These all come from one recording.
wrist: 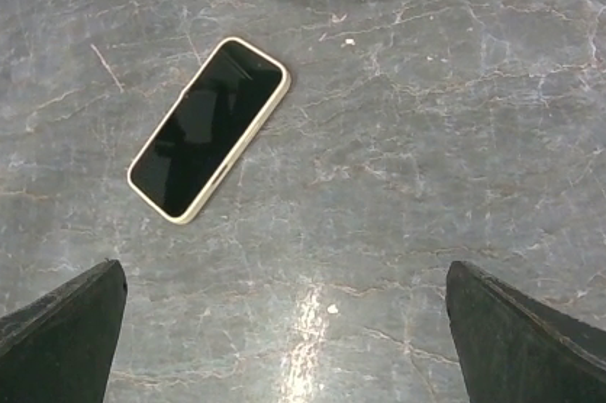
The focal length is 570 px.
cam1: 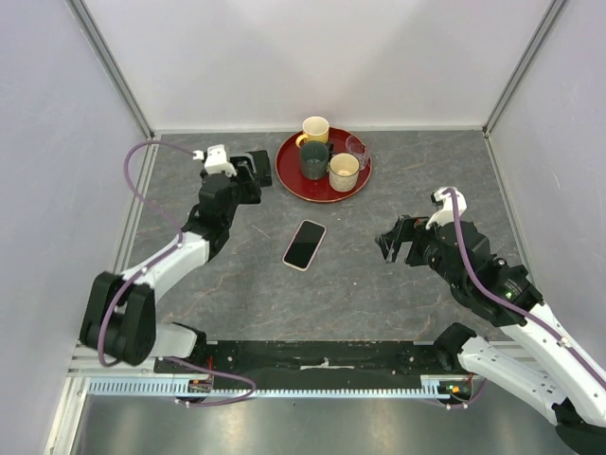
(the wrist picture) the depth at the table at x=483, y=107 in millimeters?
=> The camera is 389 mm from the table at x=483, y=107.
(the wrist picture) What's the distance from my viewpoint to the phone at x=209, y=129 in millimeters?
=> Approximately 451 mm.
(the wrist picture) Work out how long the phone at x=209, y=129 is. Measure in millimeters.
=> 153 mm end to end.
